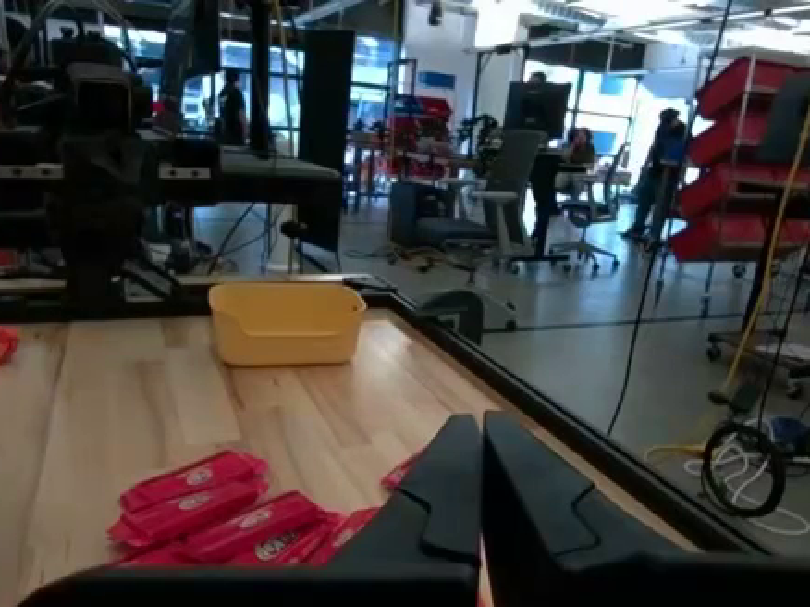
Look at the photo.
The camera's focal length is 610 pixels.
**Quick check: width of the yellow bin, in cm?**
It measures about 7.9 cm.

**What's your best estimate of how long the yellow bin is, in cm?**
around 13.8 cm

**Tell me how far it is between the yellow bin located at (283,322) and the red candy packet located at (230,465). (in cm)**
It's about 22.1 cm.

**The red candy packet located at (230,465) or the yellow bin, which one's closer?**
That's the red candy packet.

